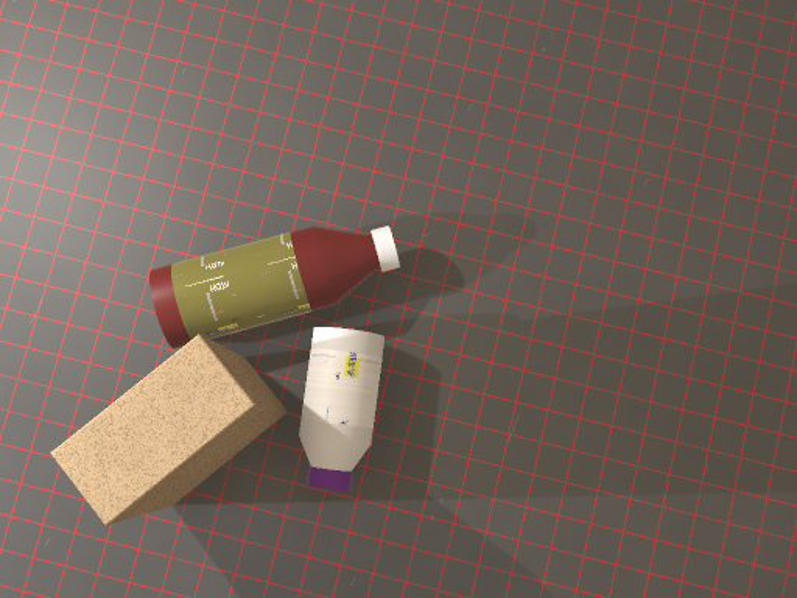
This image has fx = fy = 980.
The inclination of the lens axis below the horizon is 82°.
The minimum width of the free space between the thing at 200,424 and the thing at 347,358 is 1.3 centimeters.
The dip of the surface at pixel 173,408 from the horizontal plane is 0°.
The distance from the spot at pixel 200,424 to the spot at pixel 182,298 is 13.8 centimeters.
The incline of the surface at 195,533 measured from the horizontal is 0°.
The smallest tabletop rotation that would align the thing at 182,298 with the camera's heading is 75°.
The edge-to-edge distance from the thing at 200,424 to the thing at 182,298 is 1.5 centimeters.
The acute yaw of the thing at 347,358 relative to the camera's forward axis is 7°.
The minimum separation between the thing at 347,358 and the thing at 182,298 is 1.2 centimeters.
